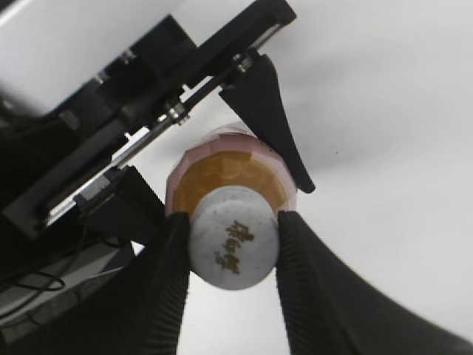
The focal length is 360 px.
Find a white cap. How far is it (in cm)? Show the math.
Position in the image: (233, 243)
Edges: (234, 186), (234, 289)
Size in the image = 289 − 186 = 103 px
Actual size ≈ 3.2 cm
Depth = focal length × actual size / size in the image = 360 × 3.2 / 103 = 11.2 cm
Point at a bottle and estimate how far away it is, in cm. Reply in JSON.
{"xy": [237, 205], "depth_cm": 10.9}
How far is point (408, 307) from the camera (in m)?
0.350
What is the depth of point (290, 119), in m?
0.332
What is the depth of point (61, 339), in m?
0.058
